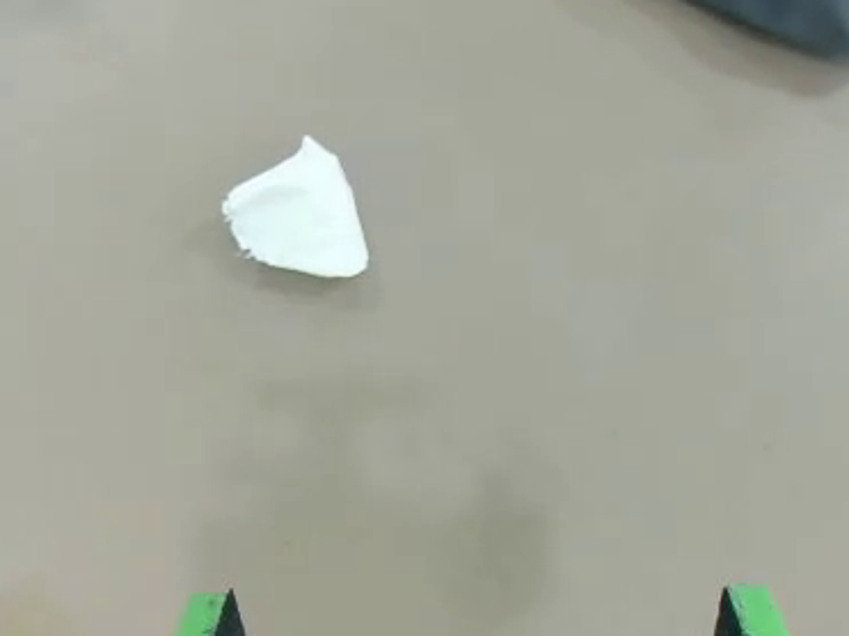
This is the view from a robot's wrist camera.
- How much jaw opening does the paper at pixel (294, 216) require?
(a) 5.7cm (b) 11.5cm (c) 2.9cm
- (a) 5.7cm
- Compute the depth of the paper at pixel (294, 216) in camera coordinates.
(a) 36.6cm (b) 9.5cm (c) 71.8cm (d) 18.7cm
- (a) 36.6cm
